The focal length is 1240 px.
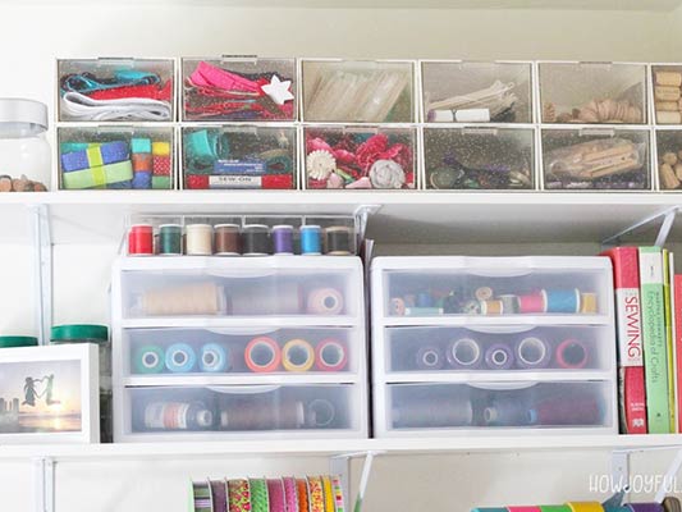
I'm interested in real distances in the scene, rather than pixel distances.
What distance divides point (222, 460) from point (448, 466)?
373 mm

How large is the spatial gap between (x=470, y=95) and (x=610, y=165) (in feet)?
0.76

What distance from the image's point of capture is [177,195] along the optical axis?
171 centimetres

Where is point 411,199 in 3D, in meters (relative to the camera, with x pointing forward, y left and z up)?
(1.73, -0.10, 0.08)

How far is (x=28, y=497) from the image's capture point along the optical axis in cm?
199

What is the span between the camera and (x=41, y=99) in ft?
6.77

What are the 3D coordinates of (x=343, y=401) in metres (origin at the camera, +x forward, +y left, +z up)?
(1.76, 0.00, -0.21)

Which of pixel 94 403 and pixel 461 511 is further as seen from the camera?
pixel 461 511

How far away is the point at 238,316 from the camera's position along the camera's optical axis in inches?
68.8

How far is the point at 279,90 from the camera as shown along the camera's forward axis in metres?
1.79

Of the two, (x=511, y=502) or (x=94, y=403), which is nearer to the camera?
(x=94, y=403)

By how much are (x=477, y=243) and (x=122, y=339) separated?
0.67 meters

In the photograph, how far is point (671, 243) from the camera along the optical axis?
6.92ft

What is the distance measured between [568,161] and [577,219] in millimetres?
109

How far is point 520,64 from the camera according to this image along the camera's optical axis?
1.83m

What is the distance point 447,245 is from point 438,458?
359mm

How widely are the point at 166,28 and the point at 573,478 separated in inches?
40.1

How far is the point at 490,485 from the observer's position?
2047 millimetres

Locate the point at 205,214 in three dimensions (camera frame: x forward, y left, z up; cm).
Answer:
(180, 20, 6)

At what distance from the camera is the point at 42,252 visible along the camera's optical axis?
2.01 meters
